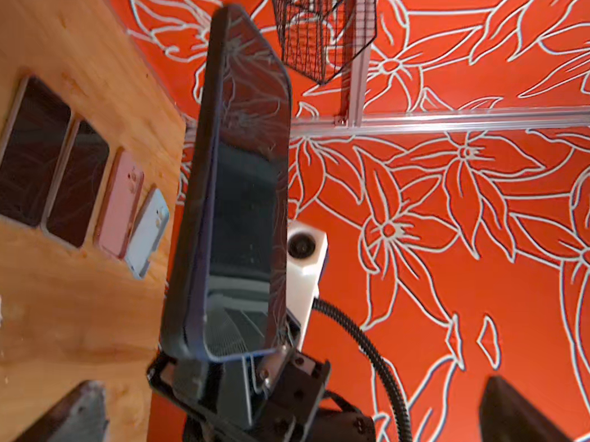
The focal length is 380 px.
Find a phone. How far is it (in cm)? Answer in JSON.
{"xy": [125, 187], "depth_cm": 59.8}
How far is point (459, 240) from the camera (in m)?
0.786
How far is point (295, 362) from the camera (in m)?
0.242
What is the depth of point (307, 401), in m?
0.220
